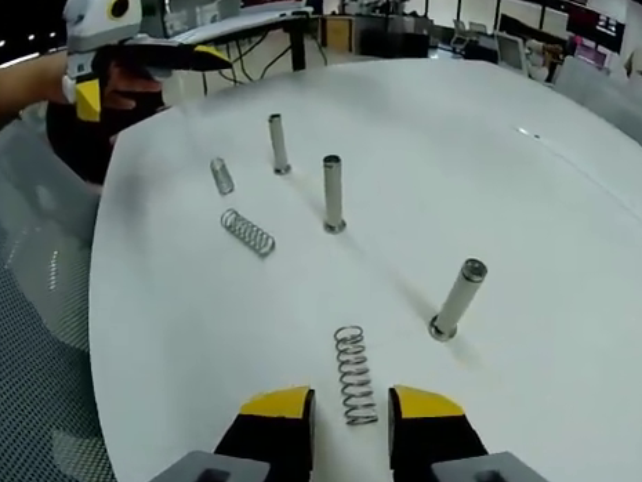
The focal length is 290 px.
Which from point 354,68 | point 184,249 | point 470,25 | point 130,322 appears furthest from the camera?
point 470,25

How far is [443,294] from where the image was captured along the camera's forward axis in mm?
170

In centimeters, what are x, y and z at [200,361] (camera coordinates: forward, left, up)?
(15.0, 7.1, -6.8)

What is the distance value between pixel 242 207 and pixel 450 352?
0.194 m

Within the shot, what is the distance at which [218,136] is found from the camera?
1.186ft

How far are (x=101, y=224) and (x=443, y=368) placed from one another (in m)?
0.340

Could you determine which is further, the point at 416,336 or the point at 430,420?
the point at 416,336

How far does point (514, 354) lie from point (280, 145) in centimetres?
24.6

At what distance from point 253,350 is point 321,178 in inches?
6.58

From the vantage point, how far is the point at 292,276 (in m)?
0.189

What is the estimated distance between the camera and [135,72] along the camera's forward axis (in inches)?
9.34

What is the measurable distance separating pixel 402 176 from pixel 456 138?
0.127 meters

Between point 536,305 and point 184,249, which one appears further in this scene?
point 184,249

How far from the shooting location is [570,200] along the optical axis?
0.234 meters

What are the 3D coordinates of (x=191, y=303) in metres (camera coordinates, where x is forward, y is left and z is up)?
(0.179, 0.087, -0.040)

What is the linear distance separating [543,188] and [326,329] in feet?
0.902

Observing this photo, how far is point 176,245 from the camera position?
0.719 feet

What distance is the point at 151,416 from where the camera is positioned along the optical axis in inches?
4.89

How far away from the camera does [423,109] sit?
15.41 inches

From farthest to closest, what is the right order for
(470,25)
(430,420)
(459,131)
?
(470,25), (459,131), (430,420)

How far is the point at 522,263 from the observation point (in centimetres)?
18.2

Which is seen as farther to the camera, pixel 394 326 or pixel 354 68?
pixel 354 68

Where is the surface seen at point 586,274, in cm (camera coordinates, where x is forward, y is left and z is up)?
(16.7, -21.8, -2.3)
